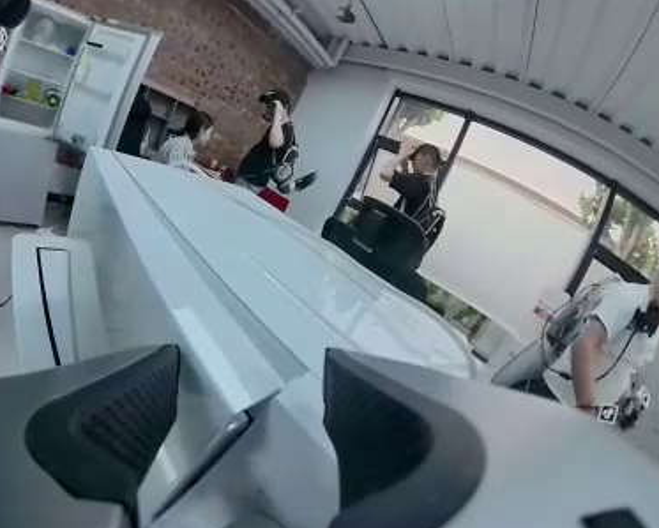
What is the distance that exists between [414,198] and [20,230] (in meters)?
2.856

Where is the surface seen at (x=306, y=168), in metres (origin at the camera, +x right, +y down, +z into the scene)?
(-0.267, -1.247, 3.377)

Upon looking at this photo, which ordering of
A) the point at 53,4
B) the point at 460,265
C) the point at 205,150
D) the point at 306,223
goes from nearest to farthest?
1. the point at 53,4
2. the point at 205,150
3. the point at 460,265
4. the point at 306,223

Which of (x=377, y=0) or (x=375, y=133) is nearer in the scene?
(x=377, y=0)

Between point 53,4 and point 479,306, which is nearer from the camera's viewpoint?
point 53,4

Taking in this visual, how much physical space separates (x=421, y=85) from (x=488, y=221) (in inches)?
65.25

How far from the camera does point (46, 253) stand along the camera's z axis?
1.088 ft

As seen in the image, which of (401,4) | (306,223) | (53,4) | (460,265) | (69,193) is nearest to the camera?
(53,4)

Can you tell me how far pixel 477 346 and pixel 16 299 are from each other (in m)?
3.495

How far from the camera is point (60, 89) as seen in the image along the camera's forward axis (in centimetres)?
95.0

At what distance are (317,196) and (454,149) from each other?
1.717 metres

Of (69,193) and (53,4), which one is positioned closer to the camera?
(53,4)

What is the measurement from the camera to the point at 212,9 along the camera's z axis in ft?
5.515

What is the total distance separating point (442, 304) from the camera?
3068 mm

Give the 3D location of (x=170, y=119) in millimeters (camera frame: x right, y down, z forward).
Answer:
(-1461, -1378, 1985)

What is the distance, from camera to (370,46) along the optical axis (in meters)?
2.698

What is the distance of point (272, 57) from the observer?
255.1cm

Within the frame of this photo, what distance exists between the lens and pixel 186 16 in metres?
1.540

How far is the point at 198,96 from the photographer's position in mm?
2139

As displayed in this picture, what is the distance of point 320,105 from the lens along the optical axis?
125.68 inches

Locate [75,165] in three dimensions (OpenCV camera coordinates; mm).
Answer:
(-2122, -799, 1491)

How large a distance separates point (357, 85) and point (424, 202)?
6.688ft

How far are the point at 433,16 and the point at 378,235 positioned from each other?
2321 mm
